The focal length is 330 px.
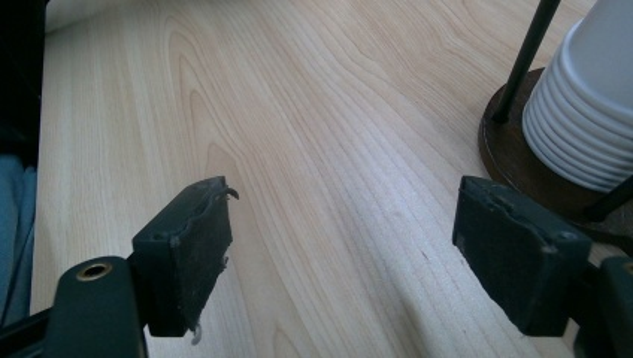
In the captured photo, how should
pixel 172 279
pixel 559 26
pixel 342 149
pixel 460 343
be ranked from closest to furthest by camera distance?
pixel 172 279 < pixel 460 343 < pixel 342 149 < pixel 559 26

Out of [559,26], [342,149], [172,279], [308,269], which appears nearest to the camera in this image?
[172,279]

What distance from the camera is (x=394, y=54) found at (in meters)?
0.236

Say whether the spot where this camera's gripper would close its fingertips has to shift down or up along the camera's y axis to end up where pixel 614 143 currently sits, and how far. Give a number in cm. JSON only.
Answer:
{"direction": "up", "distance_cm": 2.0}

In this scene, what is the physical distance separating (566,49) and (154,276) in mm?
174

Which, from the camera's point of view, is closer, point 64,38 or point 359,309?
point 359,309

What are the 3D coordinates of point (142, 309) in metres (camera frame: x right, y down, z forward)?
(-0.037, 0.028, 0.068)

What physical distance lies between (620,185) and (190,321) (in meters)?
0.162

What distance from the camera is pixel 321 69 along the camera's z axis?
24.0 cm

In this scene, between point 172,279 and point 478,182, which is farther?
point 478,182

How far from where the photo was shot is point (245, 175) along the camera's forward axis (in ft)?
0.668

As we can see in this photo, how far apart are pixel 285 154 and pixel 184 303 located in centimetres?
14.4

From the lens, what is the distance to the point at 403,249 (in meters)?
0.165

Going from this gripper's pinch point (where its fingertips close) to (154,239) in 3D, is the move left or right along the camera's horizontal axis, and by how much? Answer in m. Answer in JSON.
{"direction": "left", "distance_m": 0.041}

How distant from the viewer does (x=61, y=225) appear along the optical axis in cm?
20.8

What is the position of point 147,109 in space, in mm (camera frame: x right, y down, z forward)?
(-131, -54, 250)

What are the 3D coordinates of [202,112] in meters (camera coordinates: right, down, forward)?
(-0.083, -0.049, 0.238)

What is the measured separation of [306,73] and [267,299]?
0.160 metres

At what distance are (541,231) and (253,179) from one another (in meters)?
0.160

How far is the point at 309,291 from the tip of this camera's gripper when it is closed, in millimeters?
71

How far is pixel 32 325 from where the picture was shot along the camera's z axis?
0.194 feet

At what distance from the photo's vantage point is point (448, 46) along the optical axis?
231 millimetres

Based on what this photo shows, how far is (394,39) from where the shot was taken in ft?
0.802

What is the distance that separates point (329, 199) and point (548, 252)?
0.421 ft

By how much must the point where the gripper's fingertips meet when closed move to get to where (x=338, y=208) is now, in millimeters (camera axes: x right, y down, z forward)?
(4, 10, 70)

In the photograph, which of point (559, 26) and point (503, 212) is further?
point (559, 26)

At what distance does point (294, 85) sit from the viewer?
236 mm
